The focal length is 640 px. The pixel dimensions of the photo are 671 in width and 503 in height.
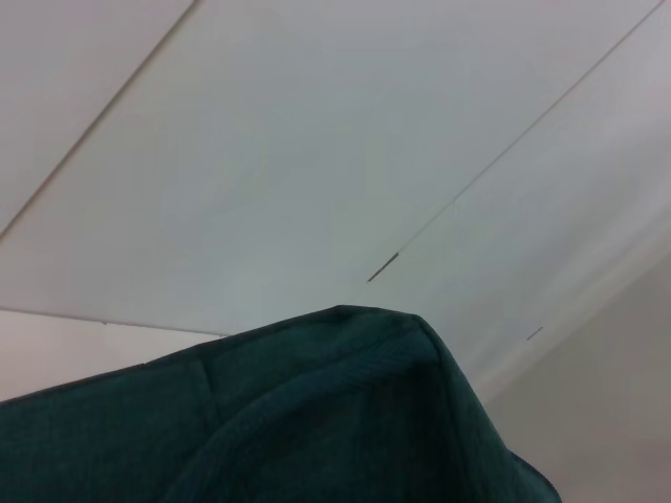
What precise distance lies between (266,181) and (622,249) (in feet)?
3.138

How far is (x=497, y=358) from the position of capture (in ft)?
4.341

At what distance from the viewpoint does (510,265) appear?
2.921ft

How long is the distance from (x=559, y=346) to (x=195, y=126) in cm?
146.9

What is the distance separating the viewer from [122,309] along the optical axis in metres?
0.466

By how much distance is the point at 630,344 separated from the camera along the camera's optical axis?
5.170ft

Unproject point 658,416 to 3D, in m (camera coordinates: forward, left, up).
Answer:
(1.527, -0.781, -0.385)

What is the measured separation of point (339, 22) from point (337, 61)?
0.028 metres

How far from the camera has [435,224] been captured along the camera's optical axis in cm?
65.3

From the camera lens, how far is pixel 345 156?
0.474 metres

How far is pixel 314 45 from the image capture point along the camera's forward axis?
373mm

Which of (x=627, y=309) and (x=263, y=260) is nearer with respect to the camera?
(x=263, y=260)

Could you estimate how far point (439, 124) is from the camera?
51.2 cm

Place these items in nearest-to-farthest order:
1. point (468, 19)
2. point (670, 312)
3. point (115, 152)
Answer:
point (115, 152)
point (468, 19)
point (670, 312)

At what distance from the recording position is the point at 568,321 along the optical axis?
1.463 meters

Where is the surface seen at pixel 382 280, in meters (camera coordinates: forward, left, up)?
(0.686, -0.057, -0.028)

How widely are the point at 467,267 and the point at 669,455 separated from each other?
41.13 inches

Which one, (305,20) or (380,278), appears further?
(380,278)

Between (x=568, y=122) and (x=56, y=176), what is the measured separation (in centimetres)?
49.4

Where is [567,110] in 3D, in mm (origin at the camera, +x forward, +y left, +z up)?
(619, -229, 138)

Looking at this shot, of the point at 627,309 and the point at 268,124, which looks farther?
the point at 627,309

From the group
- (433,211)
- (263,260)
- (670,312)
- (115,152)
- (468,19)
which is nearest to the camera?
(115,152)

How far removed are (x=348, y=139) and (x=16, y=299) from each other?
243 millimetres
